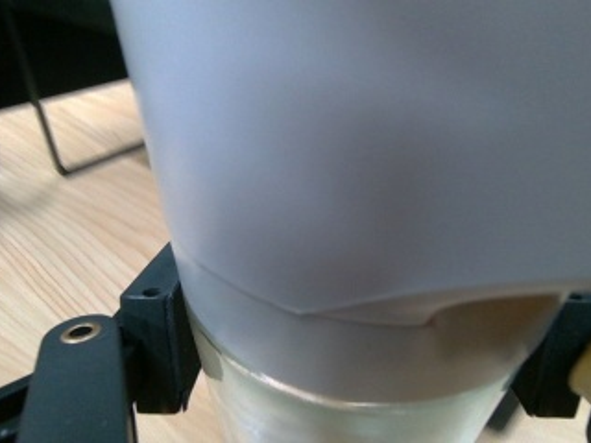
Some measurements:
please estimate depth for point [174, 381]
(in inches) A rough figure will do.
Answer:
About 3 inches
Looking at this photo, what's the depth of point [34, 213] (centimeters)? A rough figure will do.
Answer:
About 37 centimeters
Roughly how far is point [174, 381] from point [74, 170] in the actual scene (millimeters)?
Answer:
About 428 millimeters
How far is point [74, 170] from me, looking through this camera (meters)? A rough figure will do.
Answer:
About 0.44 meters
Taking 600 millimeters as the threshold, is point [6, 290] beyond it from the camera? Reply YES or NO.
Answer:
NO
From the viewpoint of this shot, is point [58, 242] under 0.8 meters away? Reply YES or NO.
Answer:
YES
